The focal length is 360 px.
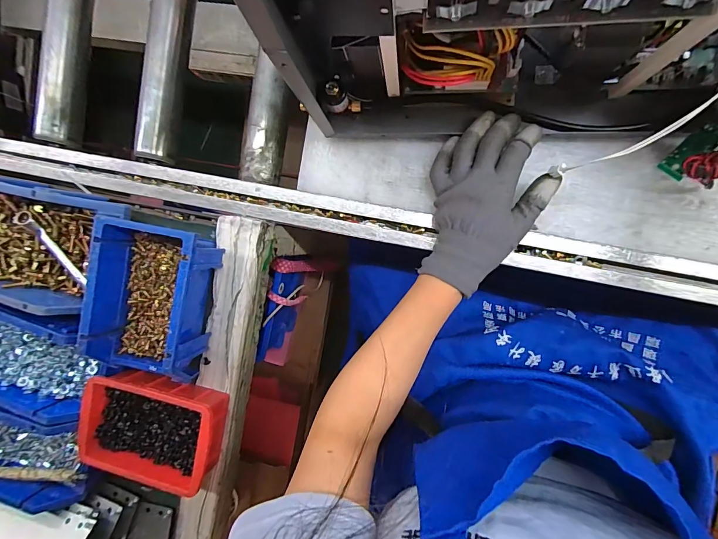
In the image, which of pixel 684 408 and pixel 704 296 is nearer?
pixel 704 296

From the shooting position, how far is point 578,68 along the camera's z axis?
13.03 inches

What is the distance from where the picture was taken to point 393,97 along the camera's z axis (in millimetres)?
381

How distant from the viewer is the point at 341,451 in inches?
12.99

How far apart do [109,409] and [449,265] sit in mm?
404

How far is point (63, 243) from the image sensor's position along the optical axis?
387mm

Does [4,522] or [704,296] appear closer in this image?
[704,296]

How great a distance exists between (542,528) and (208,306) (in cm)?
36.4

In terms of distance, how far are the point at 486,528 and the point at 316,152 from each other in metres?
0.37

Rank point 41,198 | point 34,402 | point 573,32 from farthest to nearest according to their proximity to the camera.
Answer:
point 34,402
point 41,198
point 573,32

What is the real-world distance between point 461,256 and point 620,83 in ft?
0.73

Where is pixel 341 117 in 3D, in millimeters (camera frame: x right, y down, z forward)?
(-19, -163, 388)

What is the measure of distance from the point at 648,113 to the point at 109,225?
54.3 cm

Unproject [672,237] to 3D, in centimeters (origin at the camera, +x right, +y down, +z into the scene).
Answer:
(31.6, -3.2, 36.4)

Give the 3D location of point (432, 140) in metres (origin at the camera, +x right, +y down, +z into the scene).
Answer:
(0.081, -0.142, 0.397)

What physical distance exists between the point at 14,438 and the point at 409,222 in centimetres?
53.6

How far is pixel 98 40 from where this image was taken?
2.112 feet

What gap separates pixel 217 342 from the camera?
41.6 cm

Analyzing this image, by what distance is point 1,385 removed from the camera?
0.40 m

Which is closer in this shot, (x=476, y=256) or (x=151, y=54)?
(x=476, y=256)

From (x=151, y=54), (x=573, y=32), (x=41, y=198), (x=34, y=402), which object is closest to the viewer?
(x=573, y=32)

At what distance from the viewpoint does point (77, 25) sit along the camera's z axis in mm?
480

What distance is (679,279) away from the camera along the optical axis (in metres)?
0.37
